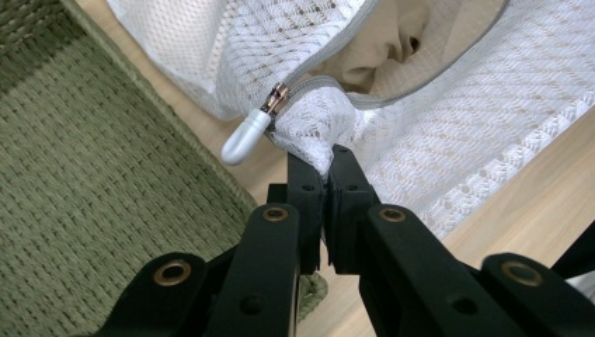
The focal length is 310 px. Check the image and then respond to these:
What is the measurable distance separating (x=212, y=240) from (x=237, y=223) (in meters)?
0.028

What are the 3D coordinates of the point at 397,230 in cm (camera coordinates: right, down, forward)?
(2.3, 1.4, 7.0)

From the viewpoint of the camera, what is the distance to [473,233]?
0.984 feet

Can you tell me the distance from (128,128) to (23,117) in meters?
0.108

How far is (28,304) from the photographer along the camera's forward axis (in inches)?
10.94

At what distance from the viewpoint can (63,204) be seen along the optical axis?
0.962 feet

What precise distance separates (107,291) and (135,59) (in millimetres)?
236

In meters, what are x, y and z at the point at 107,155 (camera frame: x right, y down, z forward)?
(-0.190, -0.014, 0.303)

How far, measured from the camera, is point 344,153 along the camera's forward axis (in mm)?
119

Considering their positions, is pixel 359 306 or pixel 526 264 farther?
pixel 359 306

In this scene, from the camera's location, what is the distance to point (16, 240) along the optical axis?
0.287m

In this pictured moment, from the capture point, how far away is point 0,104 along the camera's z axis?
0.309 meters

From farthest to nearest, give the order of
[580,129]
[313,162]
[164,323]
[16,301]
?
[580,129] > [16,301] > [313,162] > [164,323]

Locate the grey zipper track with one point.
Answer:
(392,98)

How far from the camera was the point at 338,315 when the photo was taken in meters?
0.285

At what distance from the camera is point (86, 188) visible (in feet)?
0.973

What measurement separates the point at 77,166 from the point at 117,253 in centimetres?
9.6
